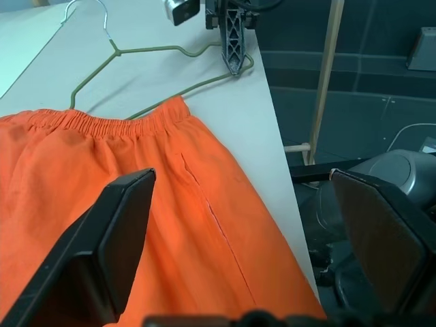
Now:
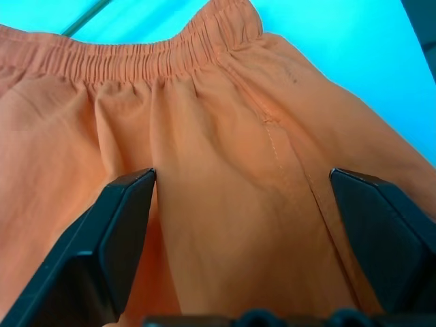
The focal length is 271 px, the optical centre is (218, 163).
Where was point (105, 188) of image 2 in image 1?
on the gripper
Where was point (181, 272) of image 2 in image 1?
out of view
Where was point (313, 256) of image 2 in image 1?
out of view
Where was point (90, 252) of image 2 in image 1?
on the gripper
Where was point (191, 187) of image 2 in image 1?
hidden
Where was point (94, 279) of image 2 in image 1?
on the gripper
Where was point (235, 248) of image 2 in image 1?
out of view
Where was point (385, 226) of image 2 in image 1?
on the gripper
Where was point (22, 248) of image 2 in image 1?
out of view
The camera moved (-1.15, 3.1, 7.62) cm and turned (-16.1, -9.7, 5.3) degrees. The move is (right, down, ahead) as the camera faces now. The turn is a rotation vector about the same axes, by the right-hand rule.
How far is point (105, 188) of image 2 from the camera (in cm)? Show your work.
In image 1: it moves with the camera, so can't triangulate
Depth by eye ≈ 7.6 cm
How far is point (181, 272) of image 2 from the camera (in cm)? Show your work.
In image 1: out of view, so can't triangulate
Depth by eye ≈ 8.7 cm
